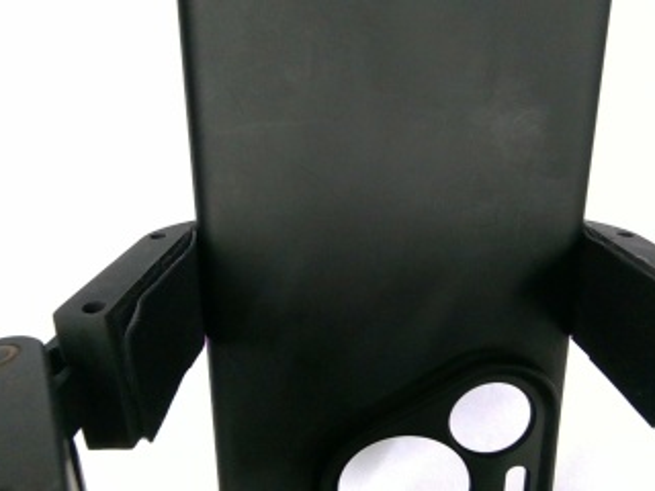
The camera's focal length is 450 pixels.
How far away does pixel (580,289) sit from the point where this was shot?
Roughly 3.3 inches from the viewpoint.
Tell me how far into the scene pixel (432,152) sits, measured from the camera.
Somewhere near 3.0 inches.
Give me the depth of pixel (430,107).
About 2.9 inches from the camera.
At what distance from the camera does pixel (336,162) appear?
Approximately 3.0 inches.
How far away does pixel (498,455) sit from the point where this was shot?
Close to 3.6 inches.
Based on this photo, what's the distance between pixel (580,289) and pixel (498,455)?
About 1.5 inches, straight-line.
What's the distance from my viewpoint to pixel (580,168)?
I'd say 3.0 inches.
